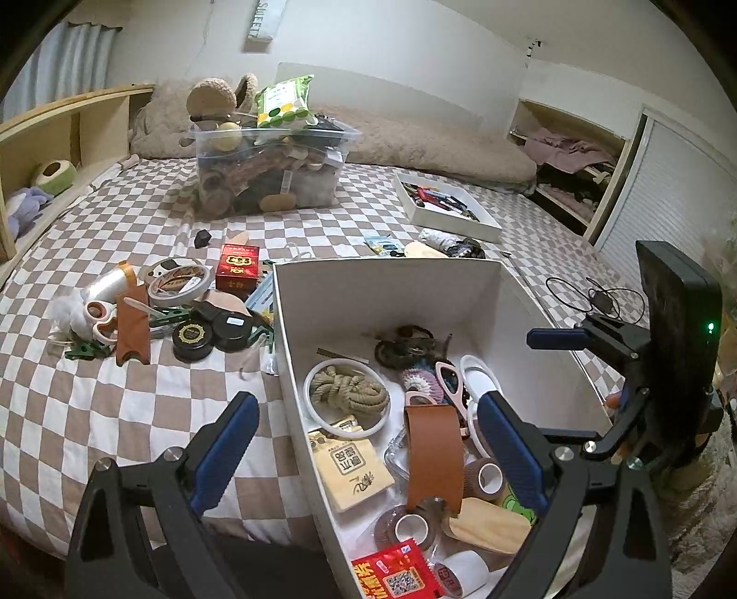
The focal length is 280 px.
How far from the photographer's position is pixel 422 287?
30.1cm

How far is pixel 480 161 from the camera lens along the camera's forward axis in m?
1.107

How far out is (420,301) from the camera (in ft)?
1.047

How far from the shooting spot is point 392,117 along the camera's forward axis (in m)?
1.071

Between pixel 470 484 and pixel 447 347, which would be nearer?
pixel 470 484

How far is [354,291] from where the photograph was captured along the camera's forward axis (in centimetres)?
27.1

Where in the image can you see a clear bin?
(272, 170)

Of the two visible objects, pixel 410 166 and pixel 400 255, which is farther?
pixel 410 166

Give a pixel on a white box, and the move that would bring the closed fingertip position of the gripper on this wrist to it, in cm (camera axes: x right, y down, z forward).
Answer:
[387,286], offset (2.2, -6.5, 15.2)

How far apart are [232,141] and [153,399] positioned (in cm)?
46.7

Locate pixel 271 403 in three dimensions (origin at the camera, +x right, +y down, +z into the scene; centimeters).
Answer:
(-9.1, 8.5, 25.6)

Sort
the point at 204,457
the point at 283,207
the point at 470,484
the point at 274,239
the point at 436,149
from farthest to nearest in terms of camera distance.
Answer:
1. the point at 436,149
2. the point at 283,207
3. the point at 274,239
4. the point at 470,484
5. the point at 204,457

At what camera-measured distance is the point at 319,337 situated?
298mm

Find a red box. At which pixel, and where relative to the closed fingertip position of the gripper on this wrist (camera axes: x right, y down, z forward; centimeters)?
(237, 266), offset (-17.0, -10.1, 21.3)

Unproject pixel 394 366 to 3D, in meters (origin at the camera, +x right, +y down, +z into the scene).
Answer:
(0.031, 0.054, 0.306)

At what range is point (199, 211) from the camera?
0.509m

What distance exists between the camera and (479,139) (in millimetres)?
1221

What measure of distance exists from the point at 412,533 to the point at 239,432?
0.180 m

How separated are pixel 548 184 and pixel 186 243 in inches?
68.73

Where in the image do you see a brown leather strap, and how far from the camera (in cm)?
(433, 455), 21.1 cm

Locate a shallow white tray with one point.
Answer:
(444, 207)

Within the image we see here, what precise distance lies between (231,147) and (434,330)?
1.620 ft
